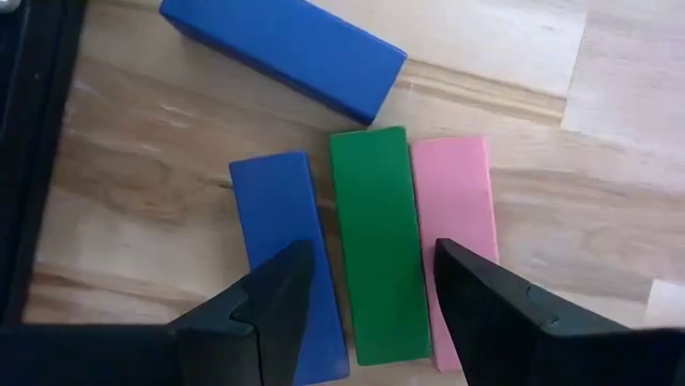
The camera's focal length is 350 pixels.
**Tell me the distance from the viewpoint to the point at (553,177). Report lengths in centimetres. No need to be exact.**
I'd estimate 13 cm.

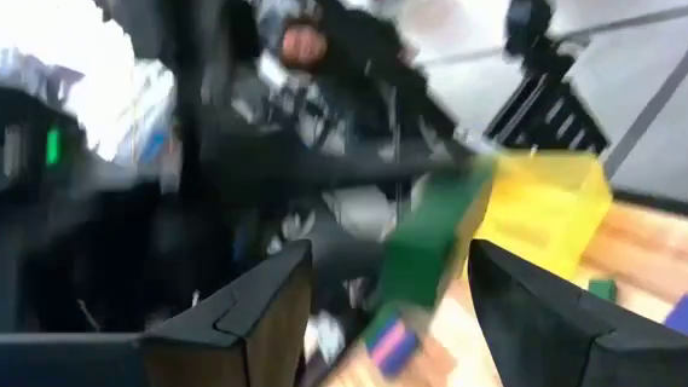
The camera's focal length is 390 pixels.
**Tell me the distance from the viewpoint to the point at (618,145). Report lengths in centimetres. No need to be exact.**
I'd estimate 162 cm.

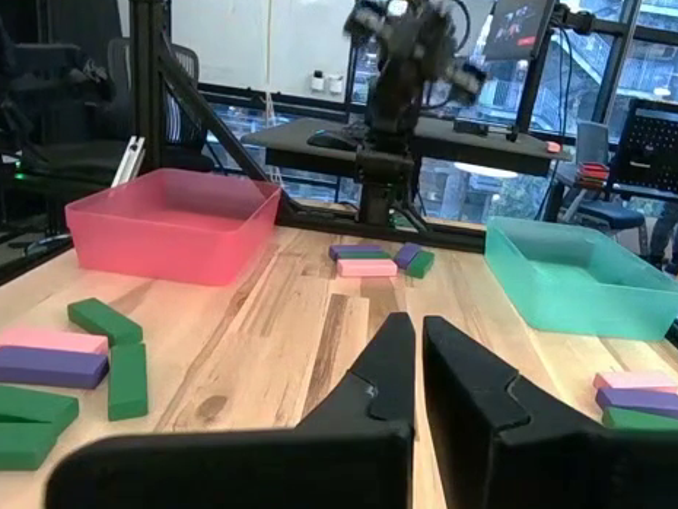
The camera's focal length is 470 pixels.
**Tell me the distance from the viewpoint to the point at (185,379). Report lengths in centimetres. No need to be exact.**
I'd estimate 38 cm.

